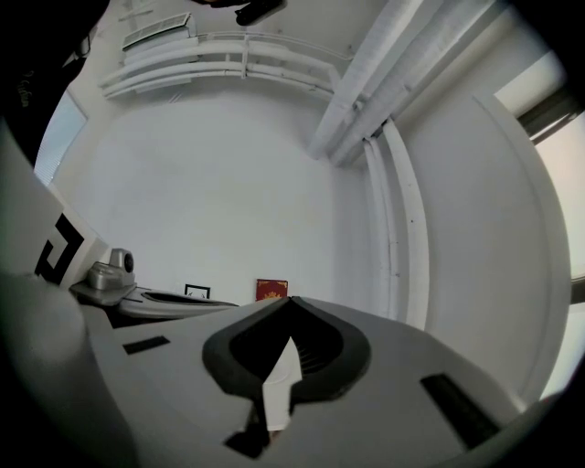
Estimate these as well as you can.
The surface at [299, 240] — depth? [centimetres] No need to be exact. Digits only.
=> 85
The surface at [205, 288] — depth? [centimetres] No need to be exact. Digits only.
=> 66
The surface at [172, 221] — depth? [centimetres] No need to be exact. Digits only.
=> 68
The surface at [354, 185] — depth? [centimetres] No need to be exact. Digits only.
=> 106
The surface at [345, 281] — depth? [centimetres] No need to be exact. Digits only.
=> 86
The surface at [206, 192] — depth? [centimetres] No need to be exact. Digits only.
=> 77
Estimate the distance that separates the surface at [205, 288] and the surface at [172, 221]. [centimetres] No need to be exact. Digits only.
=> 45
